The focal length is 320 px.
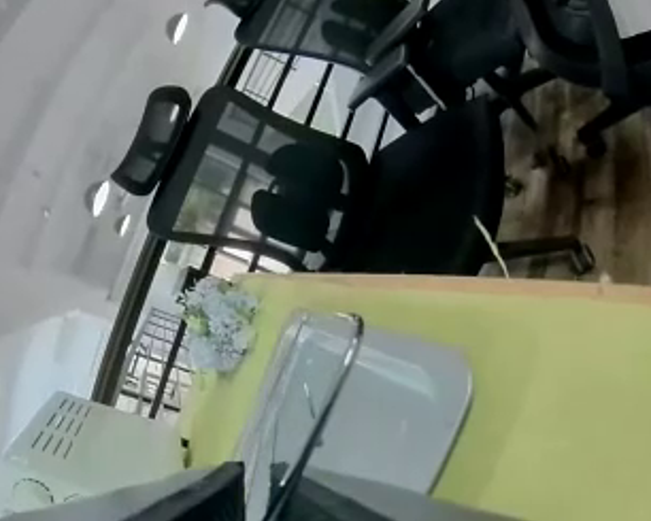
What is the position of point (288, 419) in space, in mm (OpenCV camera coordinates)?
(-30, 143, 268)

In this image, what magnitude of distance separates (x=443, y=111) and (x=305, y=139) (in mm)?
401

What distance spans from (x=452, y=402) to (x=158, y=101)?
105.7 centimetres

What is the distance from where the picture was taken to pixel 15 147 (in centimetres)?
274.2

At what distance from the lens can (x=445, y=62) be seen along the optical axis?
2.753ft

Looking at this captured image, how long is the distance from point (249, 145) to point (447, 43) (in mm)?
642

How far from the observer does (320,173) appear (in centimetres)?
98.3

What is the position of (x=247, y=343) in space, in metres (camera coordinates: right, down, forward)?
(-0.099, 0.108, 0.401)

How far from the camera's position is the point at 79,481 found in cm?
25.3

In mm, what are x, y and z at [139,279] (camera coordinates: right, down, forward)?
(-635, 53, 990)

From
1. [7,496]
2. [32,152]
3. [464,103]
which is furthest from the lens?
[32,152]

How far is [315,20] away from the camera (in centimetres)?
97.9

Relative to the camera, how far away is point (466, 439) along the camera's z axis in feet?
0.444

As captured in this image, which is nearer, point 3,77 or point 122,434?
point 122,434

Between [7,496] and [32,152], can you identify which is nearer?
[7,496]

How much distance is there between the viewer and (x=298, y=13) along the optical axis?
3.184 feet

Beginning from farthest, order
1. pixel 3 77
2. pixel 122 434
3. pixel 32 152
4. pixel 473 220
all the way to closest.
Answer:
pixel 32 152 > pixel 3 77 > pixel 473 220 > pixel 122 434

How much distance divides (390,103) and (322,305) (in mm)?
765

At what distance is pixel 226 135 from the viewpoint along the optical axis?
0.932m

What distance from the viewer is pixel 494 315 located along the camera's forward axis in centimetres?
15.6

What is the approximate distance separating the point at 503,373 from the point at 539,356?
0.018 metres

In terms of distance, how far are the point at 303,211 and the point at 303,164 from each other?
14.3 centimetres

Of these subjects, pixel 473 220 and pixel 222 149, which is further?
pixel 222 149
